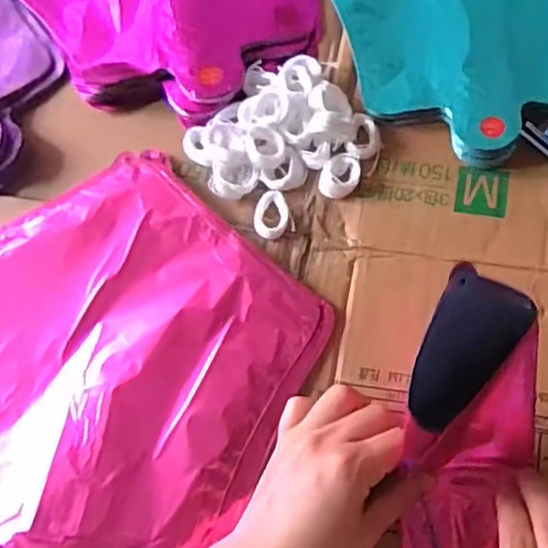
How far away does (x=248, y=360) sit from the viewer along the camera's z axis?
1.311 feet

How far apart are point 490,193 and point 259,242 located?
0.152 meters

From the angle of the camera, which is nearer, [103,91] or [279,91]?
[279,91]

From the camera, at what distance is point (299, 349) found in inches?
15.70

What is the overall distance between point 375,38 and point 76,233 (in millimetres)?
237

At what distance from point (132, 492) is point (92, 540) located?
0.031 meters

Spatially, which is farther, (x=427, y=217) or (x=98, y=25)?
(x=98, y=25)

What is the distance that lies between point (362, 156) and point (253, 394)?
0.168m

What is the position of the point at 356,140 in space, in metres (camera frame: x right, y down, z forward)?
(0.057, -0.089, 0.432)

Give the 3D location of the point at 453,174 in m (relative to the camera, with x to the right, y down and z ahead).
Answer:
(0.119, -0.066, 0.416)

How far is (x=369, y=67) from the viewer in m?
0.445

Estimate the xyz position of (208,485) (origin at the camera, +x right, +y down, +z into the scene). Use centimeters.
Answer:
(-3.4, 12.0, 38.6)

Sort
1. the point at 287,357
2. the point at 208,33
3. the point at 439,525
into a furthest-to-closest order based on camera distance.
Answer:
the point at 208,33 → the point at 287,357 → the point at 439,525

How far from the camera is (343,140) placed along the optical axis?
1.418 feet

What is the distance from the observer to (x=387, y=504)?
34.1 cm

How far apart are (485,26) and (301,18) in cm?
13.4

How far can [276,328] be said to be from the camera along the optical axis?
15.81 inches

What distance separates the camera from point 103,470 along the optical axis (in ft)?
1.300

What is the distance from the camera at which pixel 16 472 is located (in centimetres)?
40.7

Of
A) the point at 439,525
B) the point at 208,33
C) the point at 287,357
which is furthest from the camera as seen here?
the point at 208,33

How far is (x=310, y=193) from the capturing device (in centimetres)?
43.3

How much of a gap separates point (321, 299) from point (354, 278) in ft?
0.083
